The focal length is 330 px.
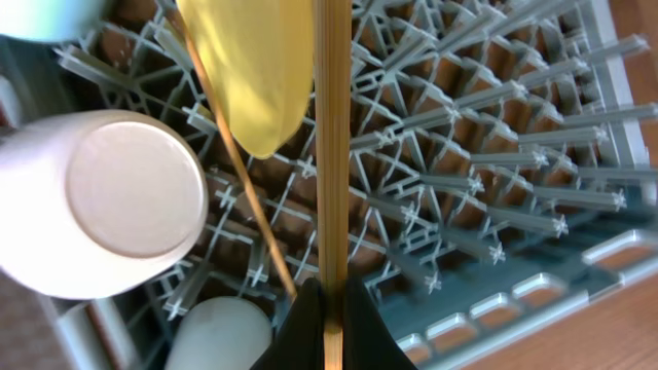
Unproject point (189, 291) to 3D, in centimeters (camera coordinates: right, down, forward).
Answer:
(-9.2, 7.3, 22.6)

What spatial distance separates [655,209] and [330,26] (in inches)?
15.83

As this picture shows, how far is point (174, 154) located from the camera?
214mm

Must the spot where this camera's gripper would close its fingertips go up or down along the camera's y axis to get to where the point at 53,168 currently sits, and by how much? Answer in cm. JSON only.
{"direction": "up", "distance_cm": 4.2}

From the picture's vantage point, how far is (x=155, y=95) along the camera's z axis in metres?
0.271

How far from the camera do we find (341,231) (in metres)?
0.089

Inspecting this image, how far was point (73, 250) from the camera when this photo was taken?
0.168 meters

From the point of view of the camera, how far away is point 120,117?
19.1 cm

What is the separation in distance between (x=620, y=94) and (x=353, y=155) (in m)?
0.272

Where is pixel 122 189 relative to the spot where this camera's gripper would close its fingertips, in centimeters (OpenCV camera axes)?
(-11.2, -3.2, 8.9)

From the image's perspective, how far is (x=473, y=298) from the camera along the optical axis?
0.280 metres

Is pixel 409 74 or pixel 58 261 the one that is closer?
pixel 58 261

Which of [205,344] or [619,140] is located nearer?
[205,344]

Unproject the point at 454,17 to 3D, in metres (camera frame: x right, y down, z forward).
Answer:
(0.119, -0.152, 0.304)

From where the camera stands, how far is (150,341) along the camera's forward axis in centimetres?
25.7

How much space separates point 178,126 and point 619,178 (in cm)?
40.7

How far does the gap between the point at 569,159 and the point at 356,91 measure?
226 mm

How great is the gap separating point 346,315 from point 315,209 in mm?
230

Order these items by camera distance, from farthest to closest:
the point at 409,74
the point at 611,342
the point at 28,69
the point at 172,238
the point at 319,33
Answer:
the point at 611,342, the point at 409,74, the point at 28,69, the point at 172,238, the point at 319,33

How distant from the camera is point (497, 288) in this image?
28.1 centimetres

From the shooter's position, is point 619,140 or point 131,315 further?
point 619,140

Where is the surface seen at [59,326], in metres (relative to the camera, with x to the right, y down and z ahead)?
(-0.150, 0.080, 0.186)

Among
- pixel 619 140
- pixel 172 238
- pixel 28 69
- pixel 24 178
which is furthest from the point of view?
pixel 619 140

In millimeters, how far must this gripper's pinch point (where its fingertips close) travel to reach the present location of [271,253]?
185

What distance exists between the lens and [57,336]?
0.274 meters

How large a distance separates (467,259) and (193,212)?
0.838ft

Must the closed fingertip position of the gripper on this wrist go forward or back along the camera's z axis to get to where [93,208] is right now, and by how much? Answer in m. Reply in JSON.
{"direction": "forward", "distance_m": 0.075}
